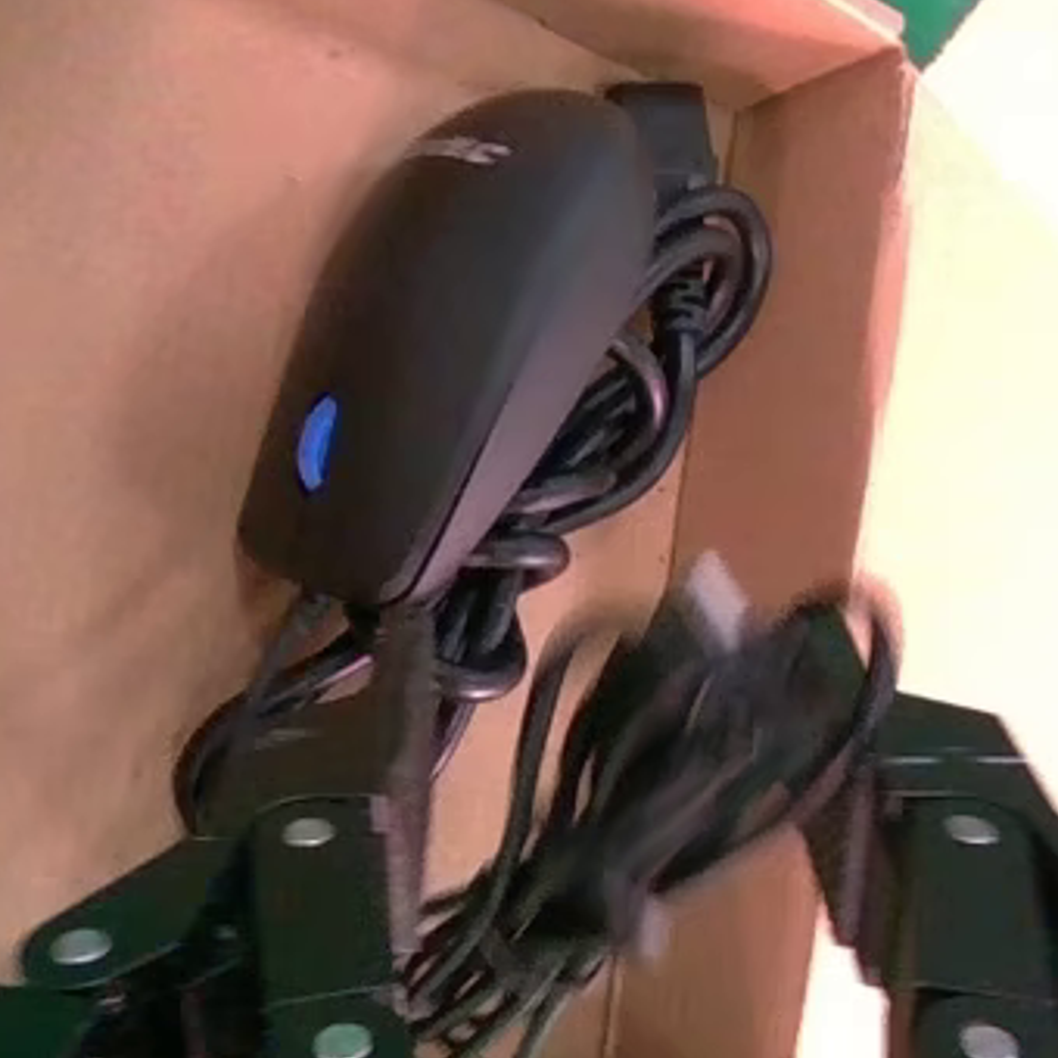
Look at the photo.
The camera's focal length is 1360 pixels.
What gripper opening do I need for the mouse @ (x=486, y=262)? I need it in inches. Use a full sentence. The physical width of the mouse @ (x=486, y=262) comes out to 2 in.
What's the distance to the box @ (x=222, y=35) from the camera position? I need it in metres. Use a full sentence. Measured from the camera, the box @ (x=222, y=35) is 0.25 m away.
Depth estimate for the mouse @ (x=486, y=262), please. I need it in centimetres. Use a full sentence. From where the picture was taken, the mouse @ (x=486, y=262) is about 23 cm away.
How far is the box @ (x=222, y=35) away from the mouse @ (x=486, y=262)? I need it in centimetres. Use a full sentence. distance from the box @ (x=222, y=35) to the mouse @ (x=486, y=262) is roughly 7 cm
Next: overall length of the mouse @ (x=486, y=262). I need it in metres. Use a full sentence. In the real world, the longest dimension of the mouse @ (x=486, y=262) is about 0.10 m.
